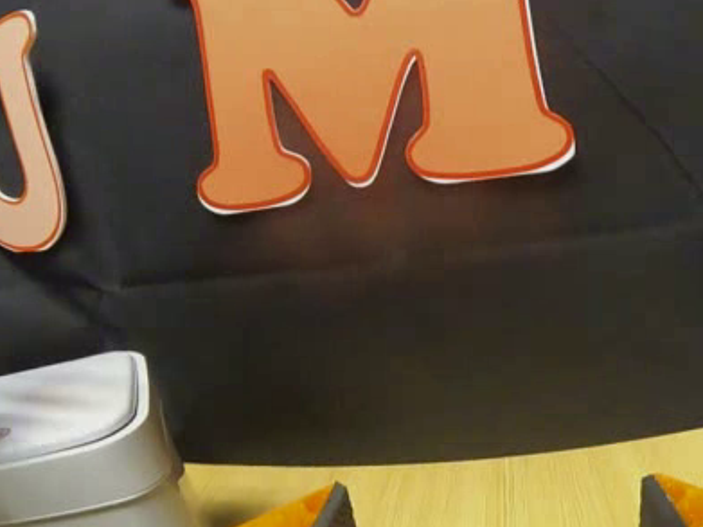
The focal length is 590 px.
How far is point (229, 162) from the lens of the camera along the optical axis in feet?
1.830

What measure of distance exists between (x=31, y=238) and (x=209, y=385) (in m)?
0.273

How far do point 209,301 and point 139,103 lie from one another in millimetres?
244

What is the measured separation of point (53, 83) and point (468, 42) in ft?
1.408

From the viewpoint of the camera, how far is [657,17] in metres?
0.448

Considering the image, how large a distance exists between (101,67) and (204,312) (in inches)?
12.22

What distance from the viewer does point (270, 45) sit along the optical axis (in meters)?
0.514

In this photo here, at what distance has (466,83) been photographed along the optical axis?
19.66 inches

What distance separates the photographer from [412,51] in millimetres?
494

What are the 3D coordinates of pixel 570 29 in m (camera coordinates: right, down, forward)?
(0.192, -0.244, 0.466)

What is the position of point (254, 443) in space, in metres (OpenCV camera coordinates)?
(-0.124, 0.243, 0.668)

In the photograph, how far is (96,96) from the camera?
1.775ft

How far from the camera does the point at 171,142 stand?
561 mm

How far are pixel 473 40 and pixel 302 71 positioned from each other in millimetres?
161

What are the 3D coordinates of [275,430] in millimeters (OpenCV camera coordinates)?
(-96, 223, 665)

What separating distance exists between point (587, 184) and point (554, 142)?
0.058 metres

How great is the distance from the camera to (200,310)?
2.026 ft

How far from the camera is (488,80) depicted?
49.5cm
